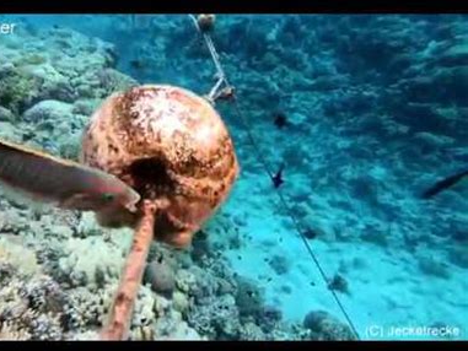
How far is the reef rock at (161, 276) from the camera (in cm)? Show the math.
Edge pixels: (144, 271), (176, 285)
Real size ≈ 27.8 cm
Size in pixels = √((176 − 144)² + (285 − 271)²) = 35 px
Focal length ≈ 550 px
Distance = focal length × real size / size in pixels = 550 × 27.8 / 35 = 436.9 cm
